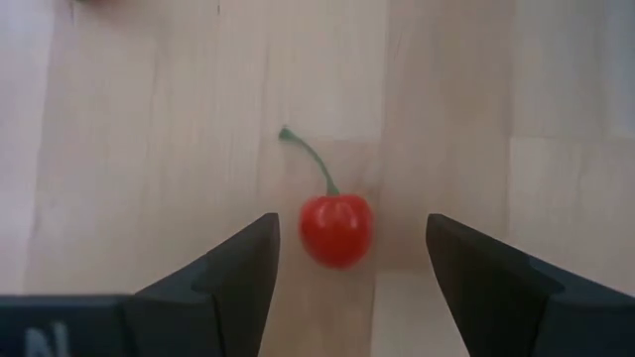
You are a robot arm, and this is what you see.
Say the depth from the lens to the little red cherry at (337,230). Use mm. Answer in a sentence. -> The z-distance from the camera to the little red cherry at (337,230) is 106 millimeters.
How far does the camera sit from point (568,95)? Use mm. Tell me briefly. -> The image puts point (568,95) at a depth of 123 millimeters.
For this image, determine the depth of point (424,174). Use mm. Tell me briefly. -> The distance between the lens and point (424,174) is 124 millimeters.
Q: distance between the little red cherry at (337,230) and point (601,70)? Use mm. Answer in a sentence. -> distance from the little red cherry at (337,230) to point (601,70) is roughly 119 millimeters
